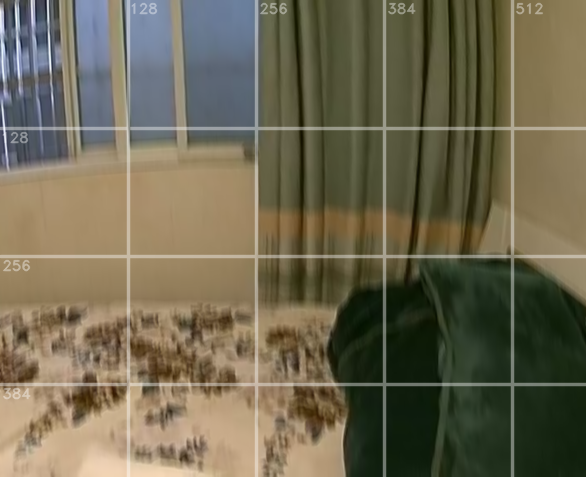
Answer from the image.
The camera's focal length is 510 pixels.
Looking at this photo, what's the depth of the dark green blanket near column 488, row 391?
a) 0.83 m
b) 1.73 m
a) 0.83 m

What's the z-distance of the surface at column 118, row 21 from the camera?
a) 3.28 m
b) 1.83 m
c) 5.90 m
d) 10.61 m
b) 1.83 m

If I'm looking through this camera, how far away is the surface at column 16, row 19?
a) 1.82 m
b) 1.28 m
a) 1.82 m

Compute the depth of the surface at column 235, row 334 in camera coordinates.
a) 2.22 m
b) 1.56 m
b) 1.56 m

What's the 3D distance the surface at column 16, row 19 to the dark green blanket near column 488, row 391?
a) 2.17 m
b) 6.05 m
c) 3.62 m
a) 2.17 m

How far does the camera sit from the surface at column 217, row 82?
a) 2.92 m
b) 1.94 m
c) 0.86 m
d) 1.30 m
b) 1.94 m

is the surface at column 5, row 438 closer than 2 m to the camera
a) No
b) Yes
b) Yes

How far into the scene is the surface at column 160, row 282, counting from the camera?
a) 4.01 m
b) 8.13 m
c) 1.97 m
c) 1.97 m

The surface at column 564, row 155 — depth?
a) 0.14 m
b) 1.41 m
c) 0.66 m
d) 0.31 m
b) 1.41 m

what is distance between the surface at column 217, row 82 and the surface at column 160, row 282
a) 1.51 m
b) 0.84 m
b) 0.84 m

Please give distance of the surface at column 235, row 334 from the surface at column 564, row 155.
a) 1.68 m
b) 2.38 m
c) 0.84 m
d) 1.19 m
d) 1.19 m

